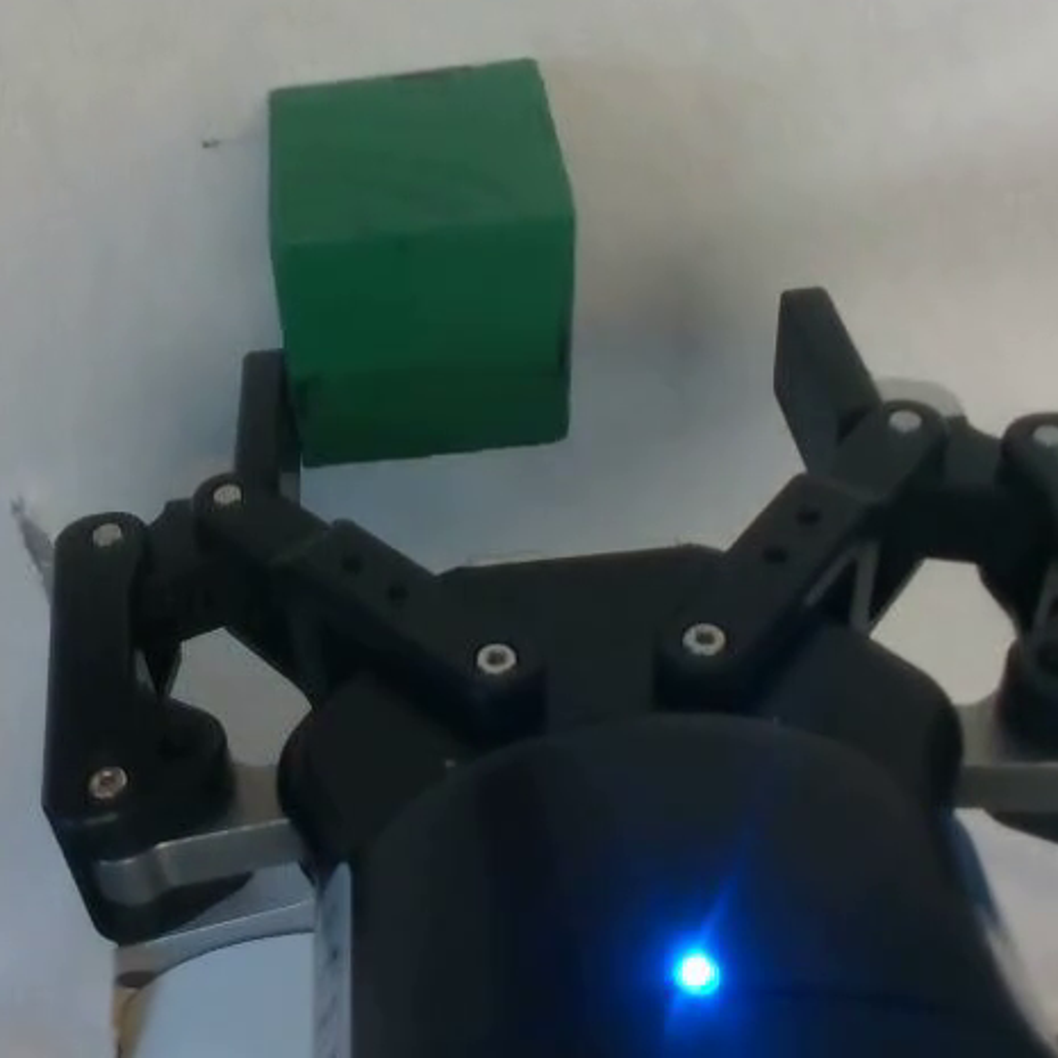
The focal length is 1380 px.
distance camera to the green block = 21.8 centimetres
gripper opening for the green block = 4.8 centimetres
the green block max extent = 6.7 centimetres
